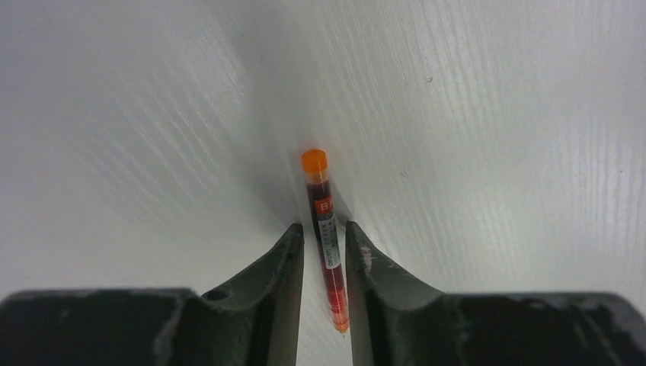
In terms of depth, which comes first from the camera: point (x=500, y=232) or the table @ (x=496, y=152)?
Between point (x=500, y=232) and the table @ (x=496, y=152), the one closer to the camera is the table @ (x=496, y=152).

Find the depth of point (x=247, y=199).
The range from the camera to point (x=247, y=199) is 13.7 centimetres.

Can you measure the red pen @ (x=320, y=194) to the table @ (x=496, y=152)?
Straight-line distance, the red pen @ (x=320, y=194) to the table @ (x=496, y=152): 7.2 centimetres.

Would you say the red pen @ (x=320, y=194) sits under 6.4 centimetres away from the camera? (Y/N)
N

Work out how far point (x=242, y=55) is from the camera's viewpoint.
The range from the camera to point (x=242, y=55) is 10.4 centimetres.

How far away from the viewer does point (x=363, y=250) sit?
From where the picture was taken, point (x=363, y=250) is about 10.4 centimetres away.

